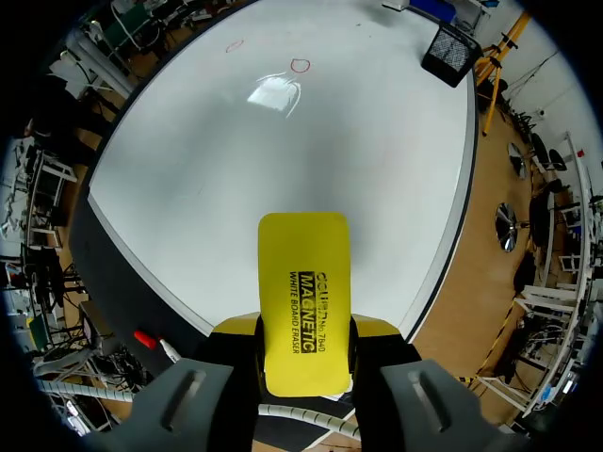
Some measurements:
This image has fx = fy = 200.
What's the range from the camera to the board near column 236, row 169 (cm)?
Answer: 19.6 centimeters
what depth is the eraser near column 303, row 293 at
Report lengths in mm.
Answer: 92 millimeters
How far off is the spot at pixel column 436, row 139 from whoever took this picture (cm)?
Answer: 19.3 centimeters
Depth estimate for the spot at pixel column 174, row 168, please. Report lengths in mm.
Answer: 201 millimeters
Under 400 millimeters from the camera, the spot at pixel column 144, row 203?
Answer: yes
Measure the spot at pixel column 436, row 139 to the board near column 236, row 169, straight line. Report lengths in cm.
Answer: 24.5 centimeters
